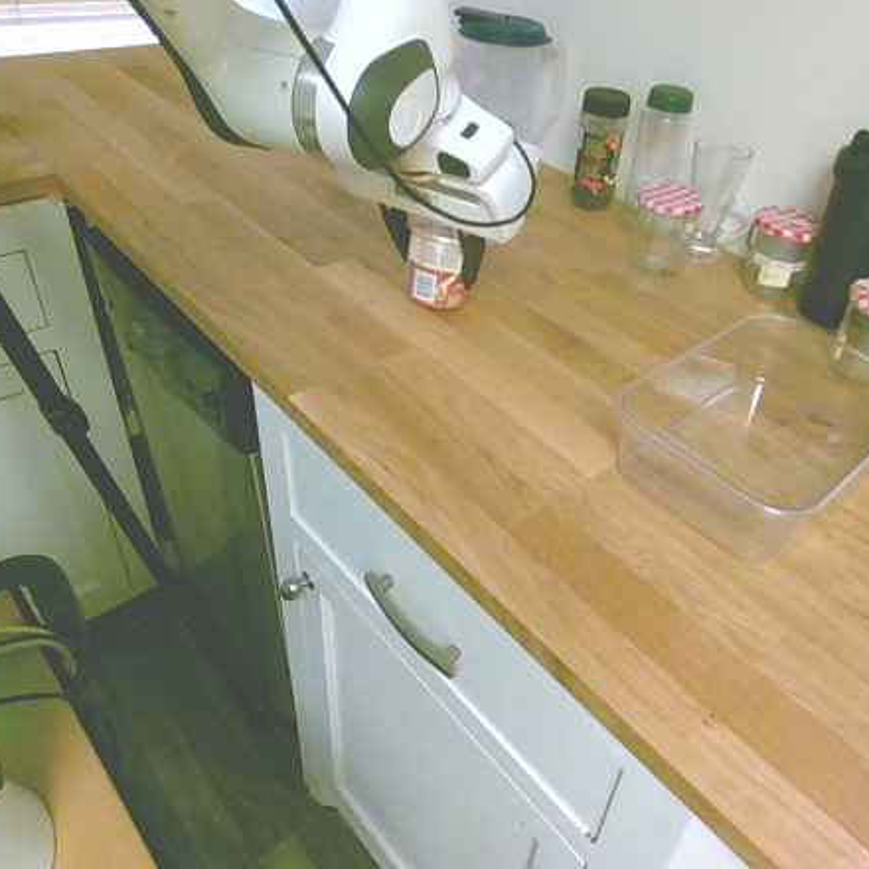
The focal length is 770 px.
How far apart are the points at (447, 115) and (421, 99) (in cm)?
8.0
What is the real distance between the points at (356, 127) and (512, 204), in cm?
19.8
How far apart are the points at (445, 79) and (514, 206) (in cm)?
12.8
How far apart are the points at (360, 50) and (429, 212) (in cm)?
22.4
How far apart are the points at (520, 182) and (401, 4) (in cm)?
19.6
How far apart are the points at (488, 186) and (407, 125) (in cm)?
11.9
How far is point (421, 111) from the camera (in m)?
0.591
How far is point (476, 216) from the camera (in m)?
0.729
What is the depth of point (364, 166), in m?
0.582
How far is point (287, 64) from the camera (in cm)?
55.5
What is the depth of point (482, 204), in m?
0.713
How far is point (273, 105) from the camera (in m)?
0.565
